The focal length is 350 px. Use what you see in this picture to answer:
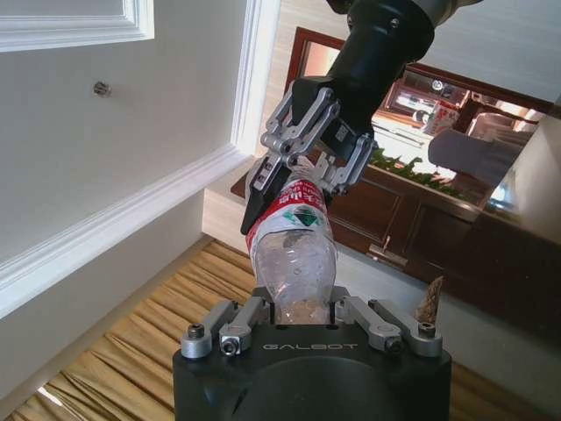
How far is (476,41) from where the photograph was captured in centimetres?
163.0

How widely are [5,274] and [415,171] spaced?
7.166ft

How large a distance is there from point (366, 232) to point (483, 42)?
44.85 inches

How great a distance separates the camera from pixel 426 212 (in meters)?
2.02

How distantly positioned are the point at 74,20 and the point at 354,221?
1714 mm

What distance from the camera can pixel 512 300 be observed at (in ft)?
6.29

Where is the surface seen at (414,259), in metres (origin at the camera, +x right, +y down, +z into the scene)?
(0.787, 0.262, 2.053)

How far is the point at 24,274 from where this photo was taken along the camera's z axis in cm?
160.0

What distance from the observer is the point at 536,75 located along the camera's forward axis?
1.60 meters

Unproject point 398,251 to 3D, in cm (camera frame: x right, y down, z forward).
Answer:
(70.3, 21.8, 208.4)

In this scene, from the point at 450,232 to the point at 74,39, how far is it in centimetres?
207.4

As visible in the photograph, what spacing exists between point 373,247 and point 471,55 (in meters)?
1.12

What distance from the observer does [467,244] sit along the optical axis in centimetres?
197.3

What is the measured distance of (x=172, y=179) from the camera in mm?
2316

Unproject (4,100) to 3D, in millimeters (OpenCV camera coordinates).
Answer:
(-1022, -423, 1261)

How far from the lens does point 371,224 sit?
212.1 centimetres

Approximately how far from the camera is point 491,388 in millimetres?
2311

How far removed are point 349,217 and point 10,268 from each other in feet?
5.87
